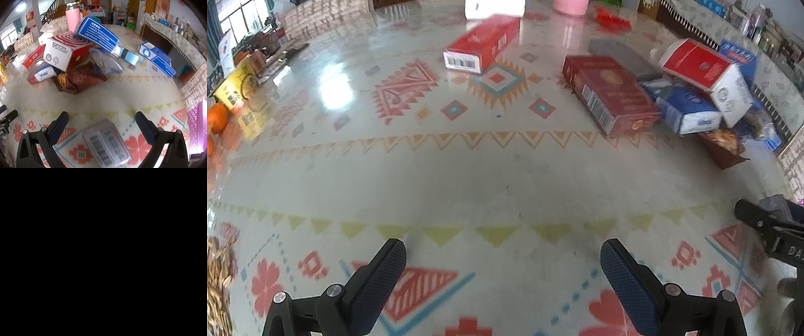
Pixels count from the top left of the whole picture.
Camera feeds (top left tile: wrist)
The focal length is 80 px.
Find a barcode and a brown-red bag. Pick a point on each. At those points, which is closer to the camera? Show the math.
Barcode: pixel (101, 150), depth: about 5.9 cm
Brown-red bag: pixel (80, 79), depth: about 11.5 cm
Depths: 5.9 < 11.5
Closer to the camera: barcode
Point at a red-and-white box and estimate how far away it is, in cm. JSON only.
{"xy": [64, 51], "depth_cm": 8.9}
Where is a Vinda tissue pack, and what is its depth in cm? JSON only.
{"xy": [45, 73], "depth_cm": 11.0}
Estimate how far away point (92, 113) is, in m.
0.12
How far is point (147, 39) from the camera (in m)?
1.06
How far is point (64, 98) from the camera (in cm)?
13.0
